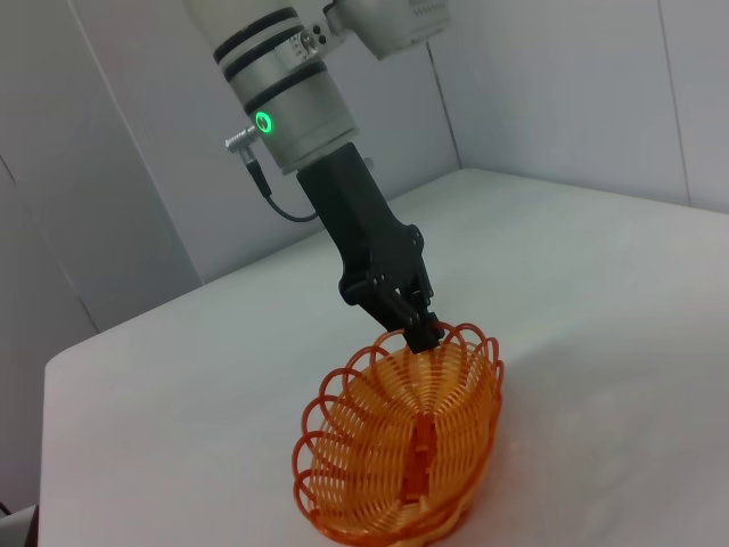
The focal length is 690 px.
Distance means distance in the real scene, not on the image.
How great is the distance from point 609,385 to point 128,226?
0.99 meters

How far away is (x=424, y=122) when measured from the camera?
1.00 meters

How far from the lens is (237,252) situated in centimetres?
93.1

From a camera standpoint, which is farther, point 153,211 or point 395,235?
point 153,211

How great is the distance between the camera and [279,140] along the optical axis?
41.1cm

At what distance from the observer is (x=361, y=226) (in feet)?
1.39

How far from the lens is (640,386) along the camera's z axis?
43.5 centimetres

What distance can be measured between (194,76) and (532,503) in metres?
0.68

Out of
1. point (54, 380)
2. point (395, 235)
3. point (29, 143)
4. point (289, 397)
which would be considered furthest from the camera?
point (29, 143)

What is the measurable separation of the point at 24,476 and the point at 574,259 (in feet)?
3.64

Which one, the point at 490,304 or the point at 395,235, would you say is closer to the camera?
the point at 395,235

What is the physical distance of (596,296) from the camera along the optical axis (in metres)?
0.55

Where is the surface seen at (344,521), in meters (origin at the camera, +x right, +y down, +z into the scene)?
(-0.015, 0.138, 0.389)

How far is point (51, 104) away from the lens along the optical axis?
1.14 m

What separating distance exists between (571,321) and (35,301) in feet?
3.29

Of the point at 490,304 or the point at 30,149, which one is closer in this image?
the point at 490,304

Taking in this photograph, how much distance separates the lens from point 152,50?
83.8 cm

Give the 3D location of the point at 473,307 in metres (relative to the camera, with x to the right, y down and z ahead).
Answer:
(0.089, 0.028, 0.603)

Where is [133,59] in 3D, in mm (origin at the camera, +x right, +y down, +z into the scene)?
(-285, -258, 833)

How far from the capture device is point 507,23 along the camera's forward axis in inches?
30.99

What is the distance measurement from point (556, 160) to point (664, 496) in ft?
1.72

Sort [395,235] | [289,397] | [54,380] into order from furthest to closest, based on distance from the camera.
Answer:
[54,380] > [289,397] > [395,235]

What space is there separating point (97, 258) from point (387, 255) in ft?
3.06
